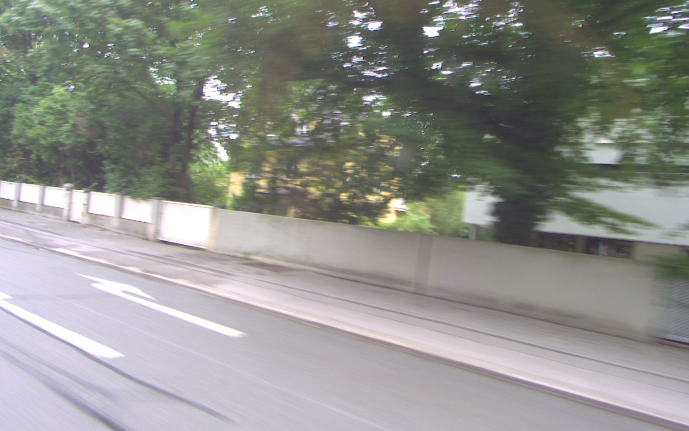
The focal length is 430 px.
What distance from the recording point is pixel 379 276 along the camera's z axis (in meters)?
11.0

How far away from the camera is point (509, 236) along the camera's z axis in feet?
34.1

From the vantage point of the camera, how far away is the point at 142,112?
17707 mm

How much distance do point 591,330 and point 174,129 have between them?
1579 centimetres

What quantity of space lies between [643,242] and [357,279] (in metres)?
14.3

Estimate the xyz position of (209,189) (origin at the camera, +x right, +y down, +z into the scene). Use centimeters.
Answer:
(-648, -120, 2114)

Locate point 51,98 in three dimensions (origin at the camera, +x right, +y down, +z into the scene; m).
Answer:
(-12.96, -4.94, 20.11)

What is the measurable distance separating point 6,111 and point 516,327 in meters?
25.3

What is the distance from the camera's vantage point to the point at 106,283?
826 centimetres

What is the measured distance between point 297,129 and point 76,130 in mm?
11582

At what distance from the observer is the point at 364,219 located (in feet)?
62.1

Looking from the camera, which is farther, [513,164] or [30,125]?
[30,125]

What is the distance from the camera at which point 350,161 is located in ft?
59.9

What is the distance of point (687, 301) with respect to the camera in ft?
24.1

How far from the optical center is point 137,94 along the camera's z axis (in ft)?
54.1

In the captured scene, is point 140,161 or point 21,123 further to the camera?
point 21,123

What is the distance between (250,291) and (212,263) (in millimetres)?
3754

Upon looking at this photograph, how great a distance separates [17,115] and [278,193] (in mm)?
16270

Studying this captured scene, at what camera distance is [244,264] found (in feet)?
40.7

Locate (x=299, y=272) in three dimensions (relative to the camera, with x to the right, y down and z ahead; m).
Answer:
(-1.23, 1.53, 11.85)

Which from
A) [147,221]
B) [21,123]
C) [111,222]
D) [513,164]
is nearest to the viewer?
[513,164]

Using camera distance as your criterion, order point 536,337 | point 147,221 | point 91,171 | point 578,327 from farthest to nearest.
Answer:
point 91,171 → point 147,221 → point 578,327 → point 536,337

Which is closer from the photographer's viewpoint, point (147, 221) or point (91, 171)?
point (147, 221)
